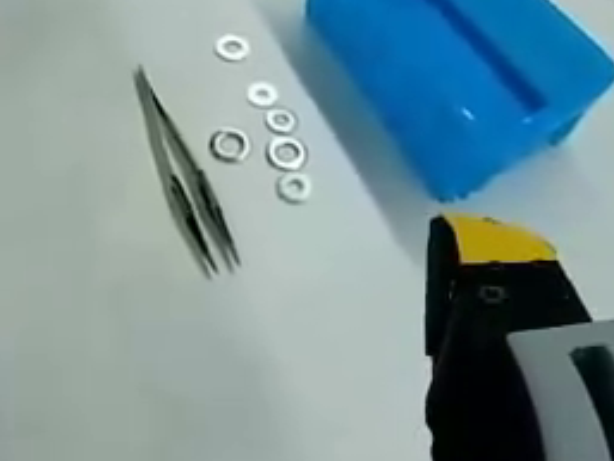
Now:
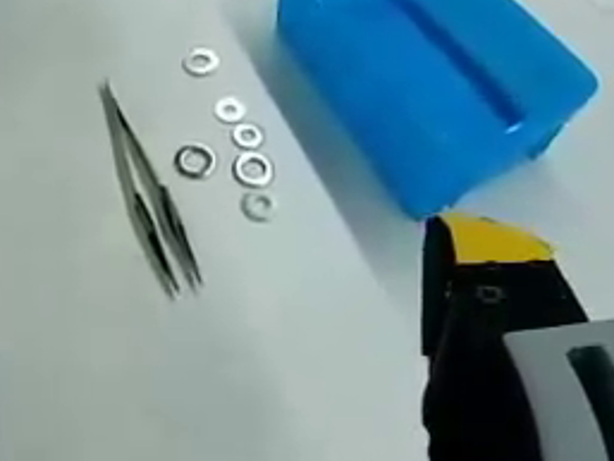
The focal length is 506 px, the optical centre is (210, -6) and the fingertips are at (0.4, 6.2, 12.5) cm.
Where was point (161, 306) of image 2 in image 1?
[197, 287]
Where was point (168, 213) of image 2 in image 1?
[205, 196]
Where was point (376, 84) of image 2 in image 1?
[405, 71]
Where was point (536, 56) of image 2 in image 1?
[558, 45]
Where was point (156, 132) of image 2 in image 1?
[191, 117]
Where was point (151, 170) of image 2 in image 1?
[188, 155]
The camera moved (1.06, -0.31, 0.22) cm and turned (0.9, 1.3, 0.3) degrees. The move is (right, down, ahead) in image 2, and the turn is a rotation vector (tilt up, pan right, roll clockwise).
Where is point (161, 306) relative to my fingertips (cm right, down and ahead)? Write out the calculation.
In image 1: (197, 287)
Lens distortion: too large to triangulate
Depth by eye ≈ 16.9 cm
Right of the camera ≈ -1.9 cm
Down from the camera ≈ 12.1 cm
Offset = (right, down, depth) - fingertips = (-1.9, 12.1, 16.9) - (0.4, 6.2, 12.5) = (-2.3, 5.9, 4.4) cm
Between the fingers? no
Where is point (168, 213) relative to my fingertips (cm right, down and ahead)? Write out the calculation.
In image 1: (205, 196)
Lens distortion: too large to triangulate
Depth by eye ≈ 20.5 cm
Right of the camera ≈ -1.8 cm
Down from the camera ≈ 9.5 cm
Offset = (right, down, depth) - fingertips = (-1.8, 9.5, 20.5) - (0.4, 6.2, 12.5) = (-2.2, 3.3, 8.0) cm
Between the fingers? no
